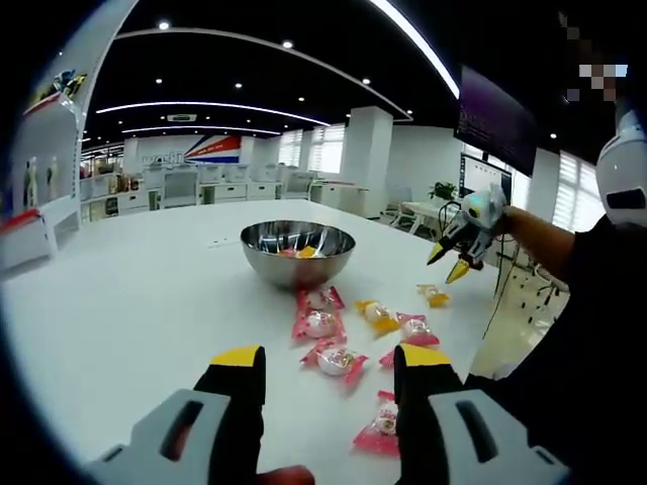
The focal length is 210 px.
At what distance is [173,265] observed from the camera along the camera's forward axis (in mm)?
365

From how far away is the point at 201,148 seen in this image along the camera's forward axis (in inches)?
237.21

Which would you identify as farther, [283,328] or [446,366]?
[283,328]

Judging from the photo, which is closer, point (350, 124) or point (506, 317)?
point (506, 317)

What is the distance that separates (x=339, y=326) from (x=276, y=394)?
5.12 inches

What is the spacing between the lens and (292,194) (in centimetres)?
281.2

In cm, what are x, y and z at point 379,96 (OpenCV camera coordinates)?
(91.8, -281.0, 321.1)

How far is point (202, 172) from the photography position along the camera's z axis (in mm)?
1903

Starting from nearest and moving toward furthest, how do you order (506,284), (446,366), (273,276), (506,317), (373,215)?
1. (446,366)
2. (273,276)
3. (506,317)
4. (506,284)
5. (373,215)

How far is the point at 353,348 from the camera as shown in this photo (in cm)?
25.0

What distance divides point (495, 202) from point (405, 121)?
5.390 m

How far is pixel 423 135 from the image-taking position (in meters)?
4.297

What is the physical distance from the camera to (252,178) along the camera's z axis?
2.406 m

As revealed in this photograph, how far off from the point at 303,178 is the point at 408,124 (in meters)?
3.536

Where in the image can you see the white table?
(132,303)

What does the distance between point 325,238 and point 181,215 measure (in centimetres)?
69.3

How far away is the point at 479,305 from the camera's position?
36.2cm

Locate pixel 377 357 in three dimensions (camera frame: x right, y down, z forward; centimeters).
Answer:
(5.9, 13.9, 23.7)
